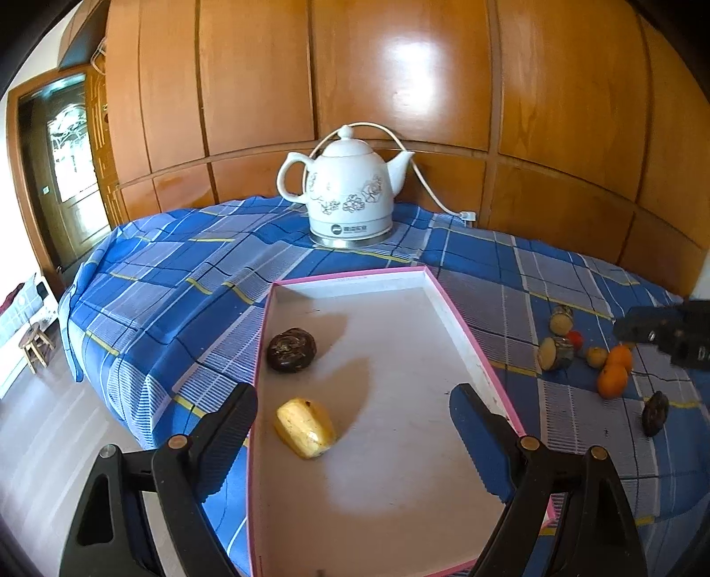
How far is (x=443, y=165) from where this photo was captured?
1.577 ft

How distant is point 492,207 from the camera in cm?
49.3

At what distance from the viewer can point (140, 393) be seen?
8.50 inches

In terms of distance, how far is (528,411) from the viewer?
0.19 metres

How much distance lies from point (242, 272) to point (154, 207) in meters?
0.91

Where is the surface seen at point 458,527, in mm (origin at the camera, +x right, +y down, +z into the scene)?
(70, 143, 127)

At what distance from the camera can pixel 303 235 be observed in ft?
1.57

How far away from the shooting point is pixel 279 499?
0.15 m

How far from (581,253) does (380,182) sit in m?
0.49

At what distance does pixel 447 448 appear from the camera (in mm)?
176

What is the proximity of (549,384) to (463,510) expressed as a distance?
0.16 m

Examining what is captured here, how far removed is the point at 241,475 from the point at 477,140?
61.8cm

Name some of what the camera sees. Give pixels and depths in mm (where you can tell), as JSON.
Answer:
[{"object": "pink-rimmed tray", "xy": [460, 327], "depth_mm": 241}, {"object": "white ceramic kettle", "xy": [350, 194], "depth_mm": 382}, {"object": "dark wrinkled fruit", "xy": [291, 349], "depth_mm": 231}, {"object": "small stool", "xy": [33, 337]}]

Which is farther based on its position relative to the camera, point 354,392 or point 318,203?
point 318,203

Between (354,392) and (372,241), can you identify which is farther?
(372,241)

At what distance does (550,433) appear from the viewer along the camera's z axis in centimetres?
17.1

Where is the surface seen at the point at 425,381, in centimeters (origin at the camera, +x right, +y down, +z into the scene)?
(6.3, 6.2, 22.5)

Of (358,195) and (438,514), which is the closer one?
(438,514)
